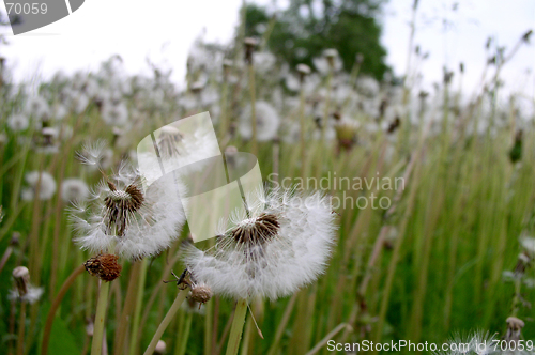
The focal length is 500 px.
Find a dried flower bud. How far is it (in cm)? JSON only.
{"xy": [104, 266], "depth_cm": 14.5}
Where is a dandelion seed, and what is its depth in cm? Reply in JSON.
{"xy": [268, 248], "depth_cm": 15.9}
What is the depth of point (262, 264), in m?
0.157
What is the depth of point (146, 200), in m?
0.169
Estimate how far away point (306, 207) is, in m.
0.171
